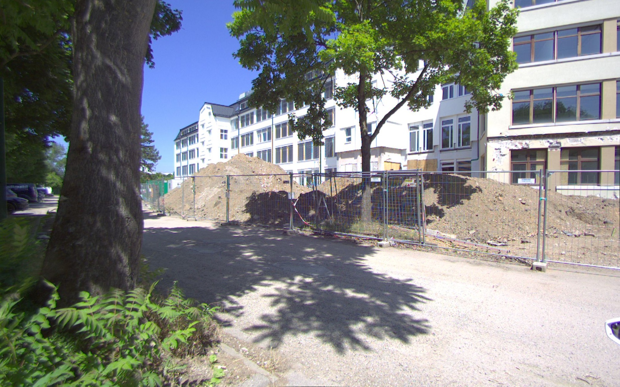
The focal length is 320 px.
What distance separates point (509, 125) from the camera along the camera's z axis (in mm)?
23132

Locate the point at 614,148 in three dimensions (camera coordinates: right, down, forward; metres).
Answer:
(24.33, -3.64, 25.65)

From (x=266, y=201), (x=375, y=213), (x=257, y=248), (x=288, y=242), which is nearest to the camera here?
(x=257, y=248)

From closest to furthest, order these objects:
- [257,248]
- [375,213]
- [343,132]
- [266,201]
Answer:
[257,248] → [375,213] → [266,201] → [343,132]

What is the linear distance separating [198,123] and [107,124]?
7762 centimetres

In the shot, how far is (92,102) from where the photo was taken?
2.26 meters

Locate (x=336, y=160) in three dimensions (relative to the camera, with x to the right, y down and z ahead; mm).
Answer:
(2999, -4209, 38988)

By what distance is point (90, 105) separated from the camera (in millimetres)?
2259

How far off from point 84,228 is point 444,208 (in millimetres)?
12056

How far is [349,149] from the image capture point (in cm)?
3741

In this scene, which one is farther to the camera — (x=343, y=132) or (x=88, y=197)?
(x=343, y=132)

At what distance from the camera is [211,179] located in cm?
2131

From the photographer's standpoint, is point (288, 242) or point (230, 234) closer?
point (288, 242)

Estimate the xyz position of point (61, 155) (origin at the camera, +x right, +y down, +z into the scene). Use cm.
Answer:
(-175, -27, 222)

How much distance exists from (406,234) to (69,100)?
332 inches

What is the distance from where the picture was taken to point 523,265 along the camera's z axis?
6724 millimetres

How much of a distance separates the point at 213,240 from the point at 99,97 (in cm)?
718

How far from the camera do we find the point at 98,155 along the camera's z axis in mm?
2235

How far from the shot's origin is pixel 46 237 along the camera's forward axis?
2.10 meters

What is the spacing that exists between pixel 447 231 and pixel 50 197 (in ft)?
33.7

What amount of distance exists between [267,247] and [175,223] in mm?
6741

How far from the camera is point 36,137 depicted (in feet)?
42.8

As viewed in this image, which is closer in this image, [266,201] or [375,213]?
[375,213]
